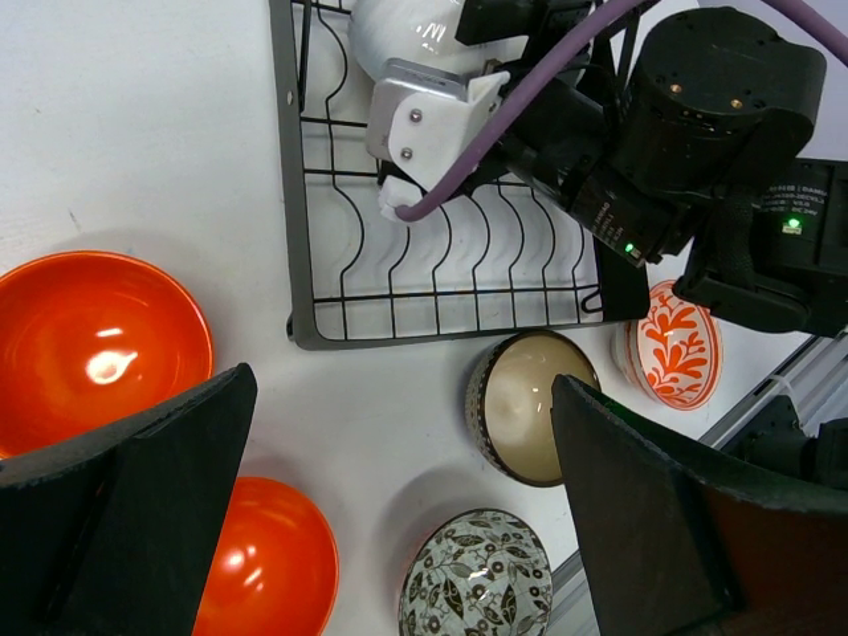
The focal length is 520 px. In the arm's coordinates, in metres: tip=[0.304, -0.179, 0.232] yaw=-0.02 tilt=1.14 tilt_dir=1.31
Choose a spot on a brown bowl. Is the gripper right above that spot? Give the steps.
Brown bowl: at (508, 398)
Spot straight below the gripper: (262, 406)
Gap right in the image: about 0.191 m
Gap up in the image: about 0.012 m
Image right, in the arm's axes = (cos(yaw), sin(yaw)) = (cos(-0.02), sin(-0.02)) = (1.000, -0.020)
Image up, in the arm's axes = (-sin(yaw), cos(yaw)) = (0.020, 1.000)
Move = gap right * image right + gap up * image up = 0.191 * (1.000, -0.020) + 0.012 * (0.020, 1.000) = (0.191, 0.008) m
Target = tip + move = (0.304, -0.179) + (0.191, 0.008) = (0.495, -0.171) m
Length of the move = sqrt(0.191^2 + 0.008^2) = 0.191 m
Lined up (within 0.02 m)? 0.191 >= 0.02, so no
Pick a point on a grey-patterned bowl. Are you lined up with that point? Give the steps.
Grey-patterned bowl: at (478, 579)
Spot straight below the gripper: (262, 406)
Gap right in the image: about 0.163 m
Gap up in the image: about -0.123 m
Image right, in the arm's axes = (cos(yaw), sin(yaw)) = (cos(-0.02), sin(-0.02)) = (1.000, -0.020)
Image up, in the arm's axes = (-sin(yaw), cos(yaw)) = (0.020, 1.000)
Move = gap right * image right + gap up * image up = 0.163 * (1.000, -0.020) + (-0.123) * (0.020, 1.000) = (0.161, -0.126) m
Target = tip + move = (0.304, -0.179) + (0.161, -0.126) = (0.465, -0.305) m
Length of the move = sqrt(0.161^2 + (-0.126)^2) = 0.204 m
Lined up (within 0.02 m)? 0.204 >= 0.02, so no
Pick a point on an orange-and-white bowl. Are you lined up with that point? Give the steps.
Orange-and-white bowl: at (669, 354)
Spot straight below the gripper: (262, 406)
Gap right in the image: about 0.376 m
Gap up in the image: about 0.060 m
Image right, in the arm's axes = (cos(yaw), sin(yaw)) = (cos(-0.02), sin(-0.02)) = (1.000, -0.020)
Image up, in the arm's axes = (-sin(yaw), cos(yaw)) = (0.020, 1.000)
Move = gap right * image right + gap up * image up = 0.376 * (1.000, -0.020) + 0.060 * (0.020, 1.000) = (0.377, 0.052) m
Target = tip + move = (0.304, -0.179) + (0.377, 0.052) = (0.681, -0.127) m
Length of the move = sqrt(0.377^2 + 0.052^2) = 0.381 m
Lined up (within 0.02 m)? 0.381 >= 0.02, so no
